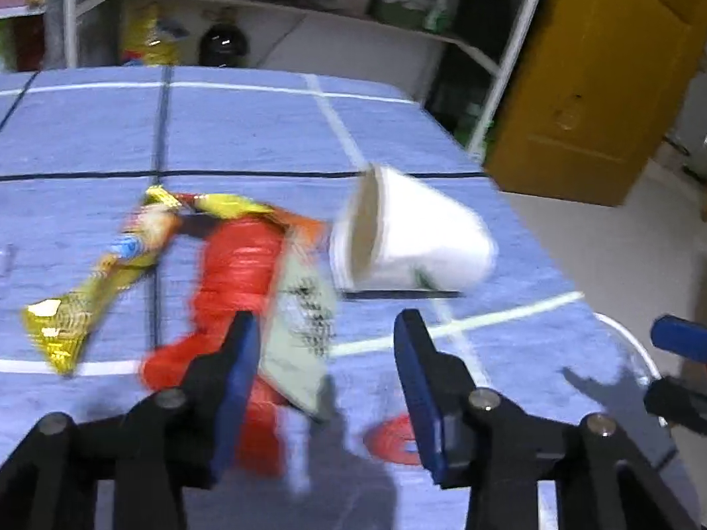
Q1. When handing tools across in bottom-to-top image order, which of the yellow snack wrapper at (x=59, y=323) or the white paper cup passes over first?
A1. the yellow snack wrapper

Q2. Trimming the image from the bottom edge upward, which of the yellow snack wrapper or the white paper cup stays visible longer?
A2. the white paper cup

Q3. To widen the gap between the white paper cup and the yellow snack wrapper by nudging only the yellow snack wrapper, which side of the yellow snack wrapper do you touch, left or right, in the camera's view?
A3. right

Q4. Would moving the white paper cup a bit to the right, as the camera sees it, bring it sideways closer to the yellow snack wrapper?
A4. no

